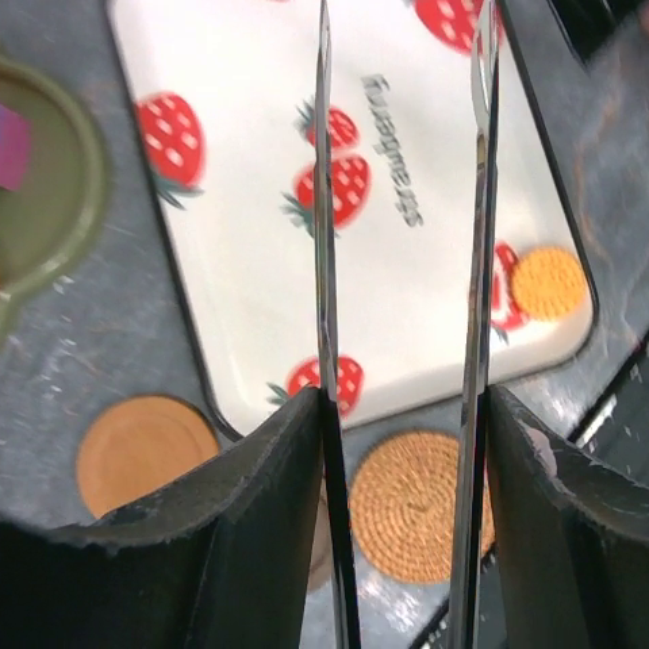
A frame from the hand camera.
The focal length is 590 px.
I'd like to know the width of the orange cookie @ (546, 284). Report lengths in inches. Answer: The breadth of the orange cookie @ (546, 284) is about 1.9 in.
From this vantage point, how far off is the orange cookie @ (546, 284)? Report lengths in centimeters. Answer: The orange cookie @ (546, 284) sits 38.7 cm from the camera.
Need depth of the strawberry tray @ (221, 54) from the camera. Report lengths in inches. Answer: Seen from the camera, the strawberry tray @ (221, 54) lies at a depth of 15.8 in.
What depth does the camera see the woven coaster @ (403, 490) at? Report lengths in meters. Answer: The range from the camera to the woven coaster @ (403, 490) is 0.382 m.
